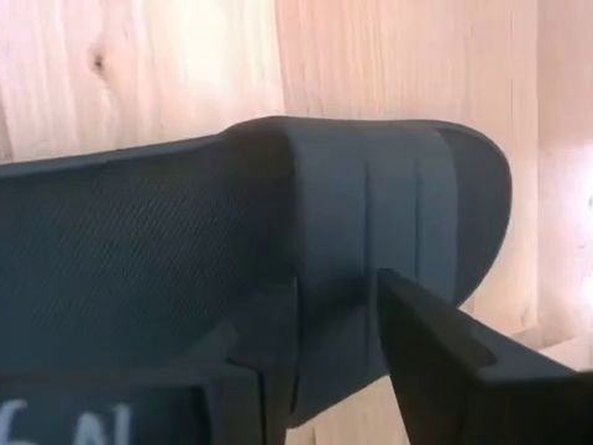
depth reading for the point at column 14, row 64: 13.4 centimetres
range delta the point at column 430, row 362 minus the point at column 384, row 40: -10.0 centimetres
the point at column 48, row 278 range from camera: 11.4 centimetres
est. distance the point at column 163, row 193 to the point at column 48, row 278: 3.9 centimetres
